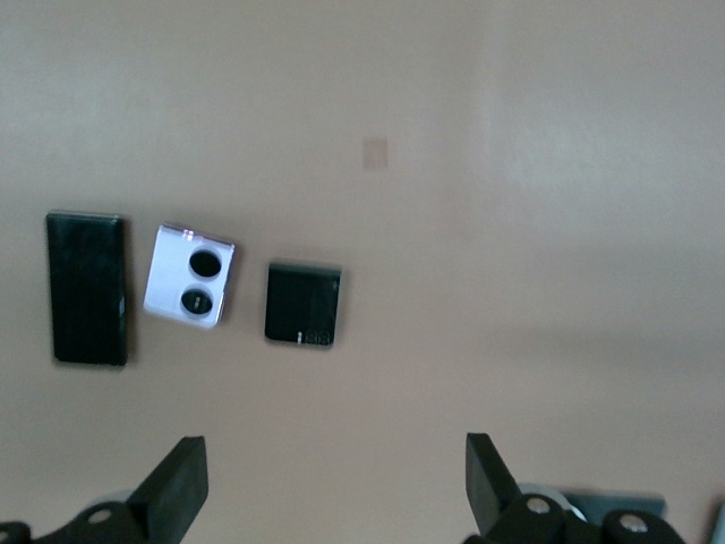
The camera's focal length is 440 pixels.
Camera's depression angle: 78 degrees
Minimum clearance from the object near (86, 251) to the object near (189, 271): 0.9in
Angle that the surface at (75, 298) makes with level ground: 1 degree
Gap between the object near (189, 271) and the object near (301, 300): 1.4in
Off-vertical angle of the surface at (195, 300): 88 degrees
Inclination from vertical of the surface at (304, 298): 89 degrees
